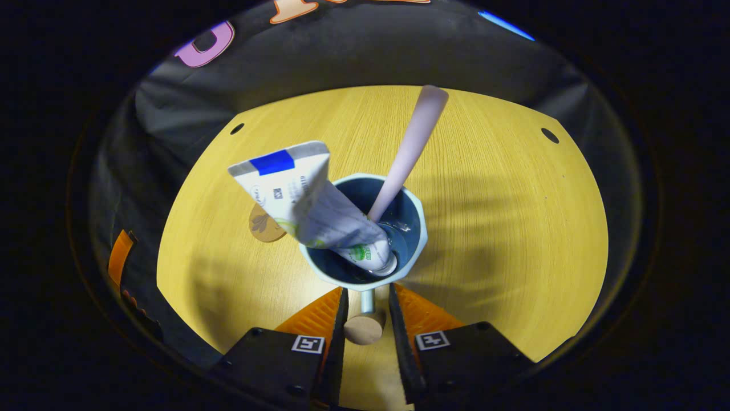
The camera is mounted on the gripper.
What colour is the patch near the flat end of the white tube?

The patch near the flat end of the tube is blue.

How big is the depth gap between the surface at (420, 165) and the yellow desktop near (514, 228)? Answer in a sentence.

Compared with the yellow desktop near (514, 228), the surface at (420, 165) is farther from the lens by 6.3 cm.

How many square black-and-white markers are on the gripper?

There are two square black-and-white markers on the gripper.

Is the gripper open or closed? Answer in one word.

Open

